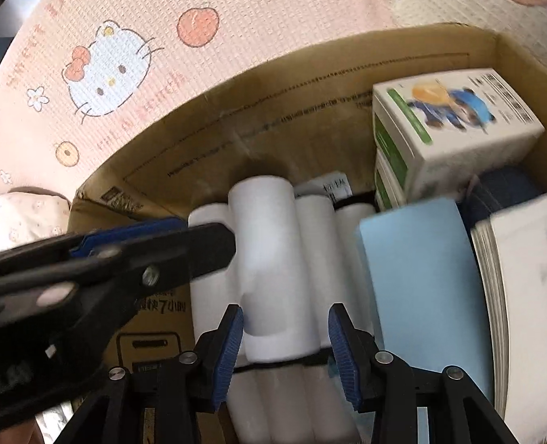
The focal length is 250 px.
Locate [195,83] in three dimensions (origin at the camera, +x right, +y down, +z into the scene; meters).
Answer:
(-0.122, -0.216, 0.331)

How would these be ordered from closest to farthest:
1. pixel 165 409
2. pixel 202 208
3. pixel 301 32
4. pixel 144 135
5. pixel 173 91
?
pixel 165 409, pixel 144 135, pixel 202 208, pixel 301 32, pixel 173 91

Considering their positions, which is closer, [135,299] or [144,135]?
[135,299]

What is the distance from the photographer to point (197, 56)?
0.967 ft

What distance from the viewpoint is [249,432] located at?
159 millimetres

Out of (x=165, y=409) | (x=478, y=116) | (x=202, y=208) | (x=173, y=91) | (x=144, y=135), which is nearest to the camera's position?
(x=165, y=409)

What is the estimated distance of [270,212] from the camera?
5.51 inches

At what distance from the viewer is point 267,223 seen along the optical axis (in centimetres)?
13.8

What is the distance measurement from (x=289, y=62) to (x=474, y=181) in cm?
10.3

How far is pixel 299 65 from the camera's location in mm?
93

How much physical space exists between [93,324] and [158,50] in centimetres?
38.9

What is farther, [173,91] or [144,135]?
[173,91]

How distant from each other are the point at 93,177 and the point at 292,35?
0.29 m

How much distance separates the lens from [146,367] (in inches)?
5.00

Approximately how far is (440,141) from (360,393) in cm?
9.5

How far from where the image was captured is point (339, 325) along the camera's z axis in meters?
0.09

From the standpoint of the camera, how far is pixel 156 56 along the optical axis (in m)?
0.29

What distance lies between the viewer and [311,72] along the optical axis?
0.10 m

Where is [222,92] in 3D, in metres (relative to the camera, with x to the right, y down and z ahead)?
(-0.024, -0.060, 0.102)

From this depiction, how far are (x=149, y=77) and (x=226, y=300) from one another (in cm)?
37.9

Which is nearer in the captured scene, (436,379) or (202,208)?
(436,379)

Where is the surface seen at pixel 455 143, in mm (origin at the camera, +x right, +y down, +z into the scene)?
(72, -33, 76)

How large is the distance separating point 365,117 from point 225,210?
0.10 m
